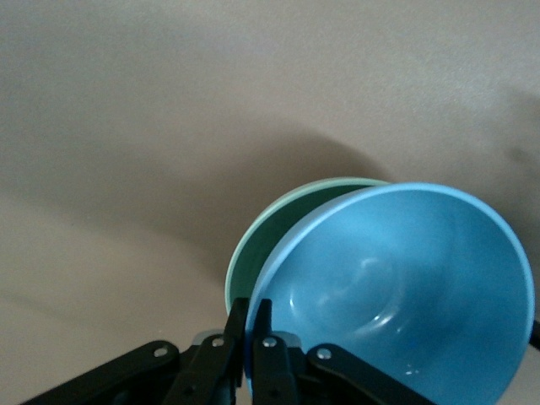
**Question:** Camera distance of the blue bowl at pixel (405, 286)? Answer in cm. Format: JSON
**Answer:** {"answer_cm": 18.4}

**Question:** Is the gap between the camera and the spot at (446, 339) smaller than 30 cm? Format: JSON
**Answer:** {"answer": true}

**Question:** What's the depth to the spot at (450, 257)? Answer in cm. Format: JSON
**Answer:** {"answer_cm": 16.7}

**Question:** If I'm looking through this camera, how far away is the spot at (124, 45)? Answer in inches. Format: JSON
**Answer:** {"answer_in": 7.6}

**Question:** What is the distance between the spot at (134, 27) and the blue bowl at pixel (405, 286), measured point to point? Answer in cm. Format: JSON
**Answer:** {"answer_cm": 21.5}

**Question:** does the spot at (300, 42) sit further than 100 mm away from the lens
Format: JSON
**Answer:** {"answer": true}

